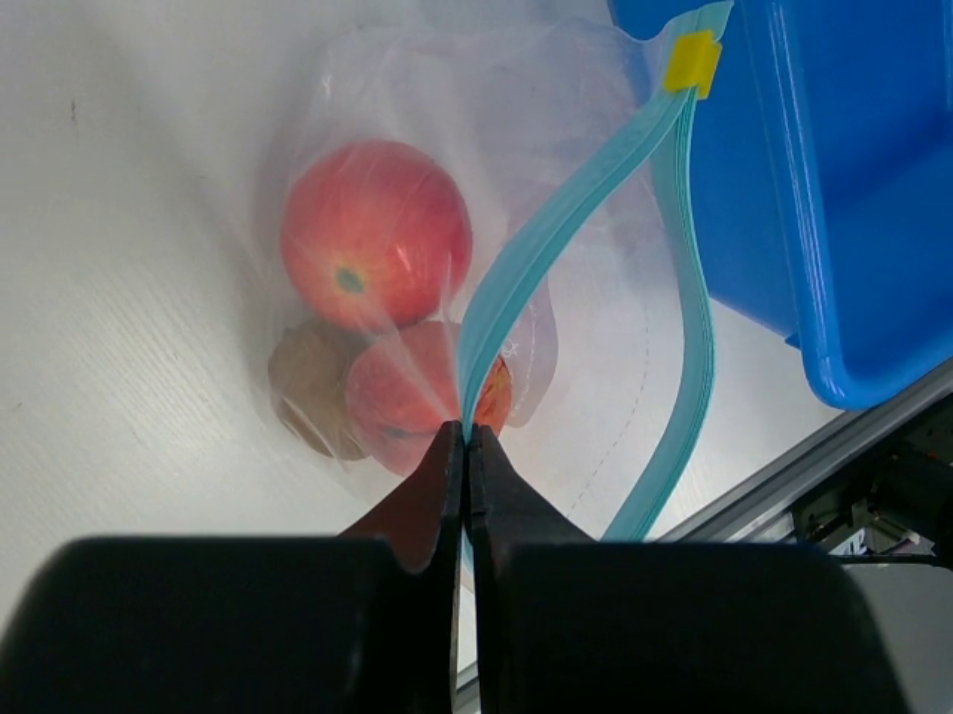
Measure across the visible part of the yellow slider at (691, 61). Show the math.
True span ≈ 1.1 cm
Endpoints: (672, 56), (715, 68)
Apparent span = √((715 − 672)² + (68 − 56)²) = 45 px
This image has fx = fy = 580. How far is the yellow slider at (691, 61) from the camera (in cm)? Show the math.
Depth = focal length × true span ÷ apparent span = 580 × 1.1 ÷ 45 = 14.2 cm
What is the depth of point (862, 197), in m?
0.379
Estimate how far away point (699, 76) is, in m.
0.133
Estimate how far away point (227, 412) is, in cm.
29.1
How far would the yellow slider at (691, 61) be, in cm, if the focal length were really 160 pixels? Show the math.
Depth = focal length × true span ÷ apparent span = 160 × 1.1 ÷ 45 = 3.9 cm
